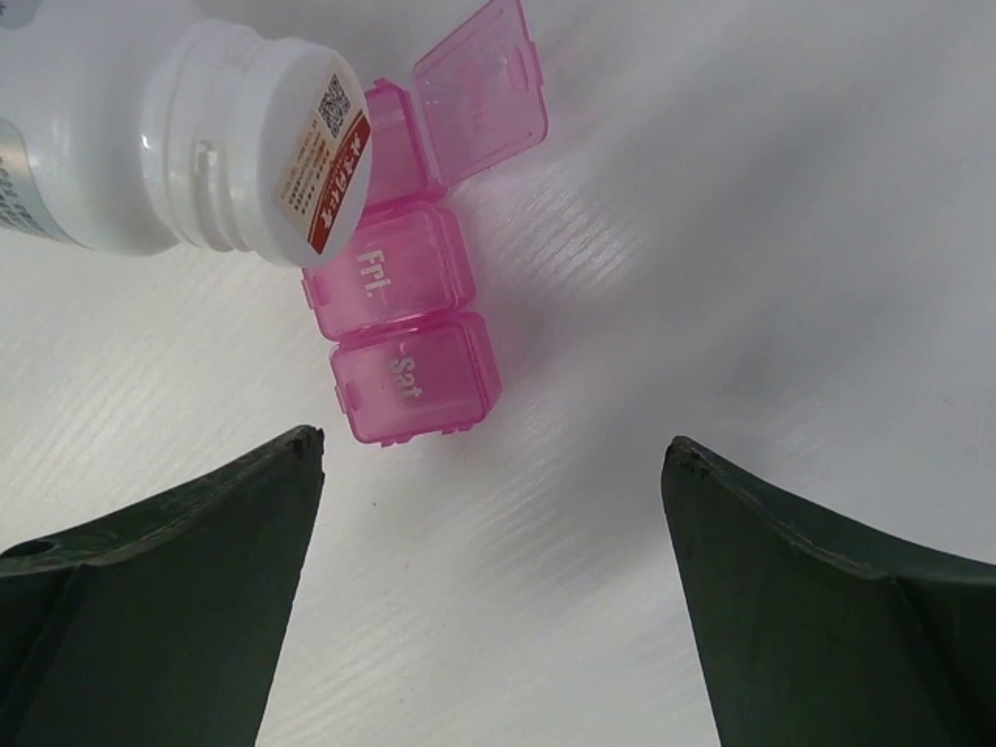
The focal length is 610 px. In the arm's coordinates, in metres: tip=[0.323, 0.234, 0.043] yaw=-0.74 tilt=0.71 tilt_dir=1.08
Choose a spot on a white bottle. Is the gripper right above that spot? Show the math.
White bottle: pixel (161, 128)
Where the gripper would land: (509, 419)
Gap right in the picture ≈ -0.044 m
Gap up in the picture ≈ 0.066 m
Picture right, in the arm's axes = (cos(yaw), sin(yaw)) = (cos(-0.74), sin(-0.74)) = (0.738, -0.674)
Picture up, in the arm's axes = (-sin(yaw), cos(yaw)) = (0.674, 0.738)
Move = gap right · picture right + gap up · picture up = -0.044 · (0.738, -0.674) + 0.066 · (0.674, 0.738) = (0.012, 0.078) m
Goal = tip + move = (0.323, 0.234) + (0.012, 0.078) = (0.335, 0.312) m
Distance to move = √(0.012² + 0.078²) = 0.079 m
Lined up (within 0.02 m)? 0.079 ≥ 0.02, so no
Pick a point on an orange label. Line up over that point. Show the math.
Orange label: pixel (333, 140)
Where the gripper would land: (509, 419)
Gap right in the picture ≈ -0.023 m
Gap up in the picture ≈ 0.067 m
Picture right, in the arm's axes = (cos(yaw), sin(yaw)) = (cos(-0.74), sin(-0.74)) = (0.738, -0.674)
Picture up, in the arm's axes = (-sin(yaw), cos(yaw)) = (0.674, 0.738)
Move = gap right · picture right + gap up · picture up = -0.023 · (0.738, -0.674) + 0.067 · (0.674, 0.738) = (0.028, 0.065) m
Goal = tip + move = (0.323, 0.234) + (0.028, 0.065) = (0.351, 0.299) m
Distance to move = √(0.028² + 0.065²) = 0.071 m
Lined up before moving (within 0.02 m)? 0.071 ≥ 0.02, so no
